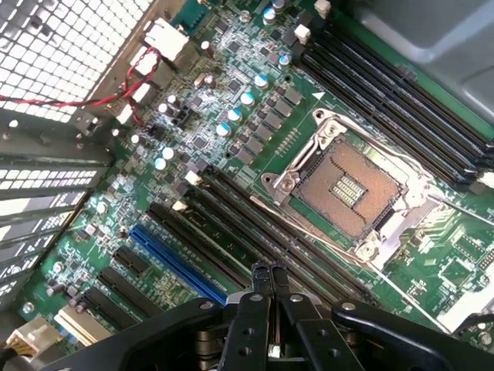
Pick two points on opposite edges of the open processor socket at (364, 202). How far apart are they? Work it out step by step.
Physical span: about 8.4 cm
Endpoints: (300, 151), (401, 232)
Apparent span = sqrt((401 - 300)^2 + (232 - 151)^2) = 129 px
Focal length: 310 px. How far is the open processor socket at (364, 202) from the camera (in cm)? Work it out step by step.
Distance = focal length * physical span / apparent span = 310 * 8.4 / 129 = 20.2 cm
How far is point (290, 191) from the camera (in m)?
0.204
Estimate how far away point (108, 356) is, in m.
0.075
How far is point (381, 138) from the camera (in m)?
0.203
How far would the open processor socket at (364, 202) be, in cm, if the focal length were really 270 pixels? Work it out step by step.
Distance = focal length * physical span / apparent span = 270 * 8.4 / 129 = 17.6 cm
